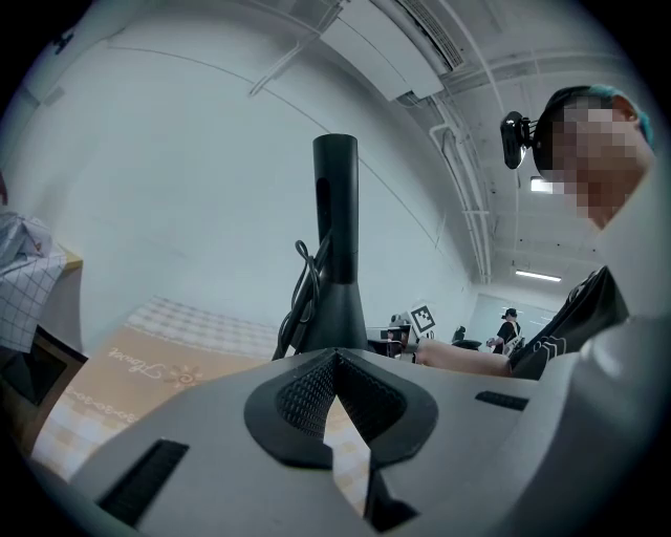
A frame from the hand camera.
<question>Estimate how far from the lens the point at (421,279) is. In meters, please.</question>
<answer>1.947m</answer>
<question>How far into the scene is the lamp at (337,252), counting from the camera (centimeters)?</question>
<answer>16.6cm</answer>
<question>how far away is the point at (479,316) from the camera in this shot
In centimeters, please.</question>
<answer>361.8cm</answer>
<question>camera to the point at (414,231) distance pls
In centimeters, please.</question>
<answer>171.3cm</answer>
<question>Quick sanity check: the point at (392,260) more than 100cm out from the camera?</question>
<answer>yes</answer>
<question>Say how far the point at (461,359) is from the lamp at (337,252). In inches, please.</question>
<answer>14.1in</answer>
